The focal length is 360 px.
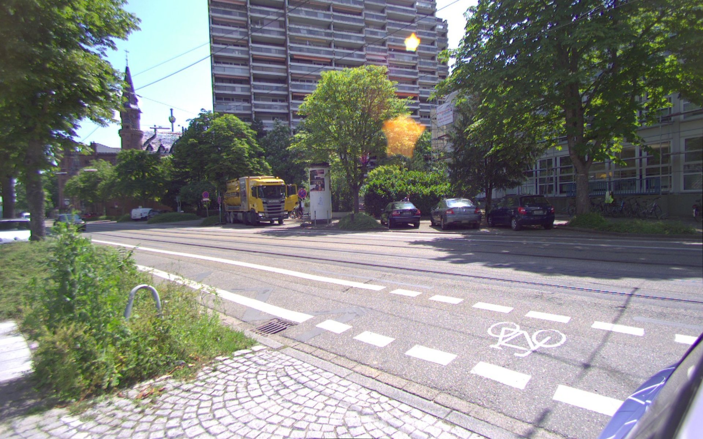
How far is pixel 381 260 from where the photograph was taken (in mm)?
8503

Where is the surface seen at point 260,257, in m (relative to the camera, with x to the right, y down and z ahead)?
(-2.39, 1.12, 10.03)

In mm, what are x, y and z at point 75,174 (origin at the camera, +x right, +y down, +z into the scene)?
(-52090, -7519, 69925)

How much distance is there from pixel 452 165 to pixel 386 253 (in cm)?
1481

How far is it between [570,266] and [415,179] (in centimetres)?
2297

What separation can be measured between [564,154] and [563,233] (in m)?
18.9

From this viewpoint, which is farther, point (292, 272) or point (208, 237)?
point (208, 237)

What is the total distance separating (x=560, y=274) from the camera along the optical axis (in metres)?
6.28

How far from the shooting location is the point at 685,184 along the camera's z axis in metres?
19.7

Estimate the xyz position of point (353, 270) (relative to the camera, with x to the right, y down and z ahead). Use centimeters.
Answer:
(14, 114, 773)

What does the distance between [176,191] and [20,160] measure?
4489 centimetres

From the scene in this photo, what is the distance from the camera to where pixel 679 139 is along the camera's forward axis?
64.9 ft

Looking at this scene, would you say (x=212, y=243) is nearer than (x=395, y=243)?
No

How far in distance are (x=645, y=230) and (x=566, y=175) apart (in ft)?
65.5

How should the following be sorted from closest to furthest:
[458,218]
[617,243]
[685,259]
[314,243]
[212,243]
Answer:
[685,259]
[617,243]
[314,243]
[212,243]
[458,218]

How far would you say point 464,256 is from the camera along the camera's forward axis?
28.2ft

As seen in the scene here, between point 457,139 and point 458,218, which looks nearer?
point 458,218

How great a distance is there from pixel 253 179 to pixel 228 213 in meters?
7.89

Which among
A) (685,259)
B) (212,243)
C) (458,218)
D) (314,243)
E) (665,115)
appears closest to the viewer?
(685,259)

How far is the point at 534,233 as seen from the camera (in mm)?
13805

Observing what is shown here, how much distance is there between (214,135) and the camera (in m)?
34.5

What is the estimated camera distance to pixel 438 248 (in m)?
10.2

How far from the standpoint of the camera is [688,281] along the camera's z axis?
550 cm
